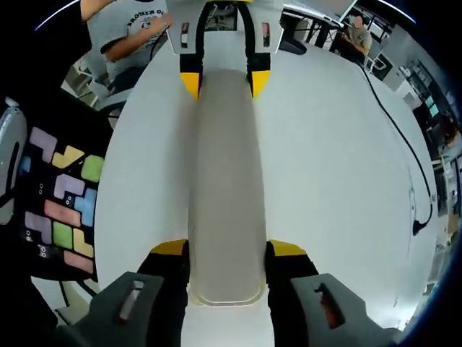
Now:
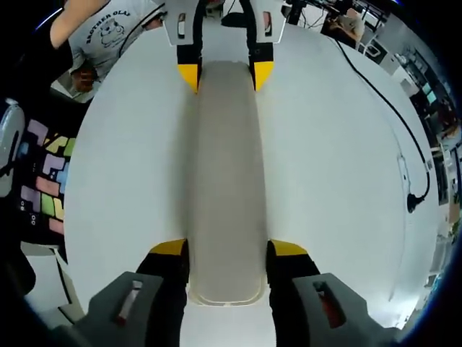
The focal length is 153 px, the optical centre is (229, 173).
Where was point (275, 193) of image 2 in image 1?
[340, 234]
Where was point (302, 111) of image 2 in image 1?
[355, 161]
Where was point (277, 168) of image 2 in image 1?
[342, 215]
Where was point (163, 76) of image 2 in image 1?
hidden
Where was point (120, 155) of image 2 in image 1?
hidden
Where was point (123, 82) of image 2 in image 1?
[168, 98]
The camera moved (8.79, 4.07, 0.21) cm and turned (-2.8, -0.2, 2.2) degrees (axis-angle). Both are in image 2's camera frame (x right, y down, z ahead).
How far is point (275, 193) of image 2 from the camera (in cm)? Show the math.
In image 1: (340, 234)
Lens distortion: too large to triangulate
Estimated depth ≈ 12.7 cm
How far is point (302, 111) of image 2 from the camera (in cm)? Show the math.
In image 1: (355, 161)
Lens distortion: too large to triangulate
Estimated depth ≈ 15.2 cm
